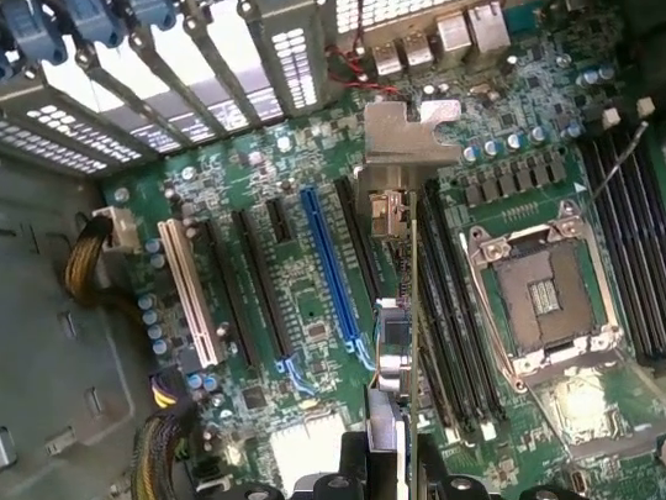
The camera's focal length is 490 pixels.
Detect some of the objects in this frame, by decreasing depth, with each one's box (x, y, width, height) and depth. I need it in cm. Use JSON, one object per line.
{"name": "red wire", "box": [326, 44, 38, 31], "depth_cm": 25.8}
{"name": "black yellow cable bundle", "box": [64, 215, 77, 108], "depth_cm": 21.8}

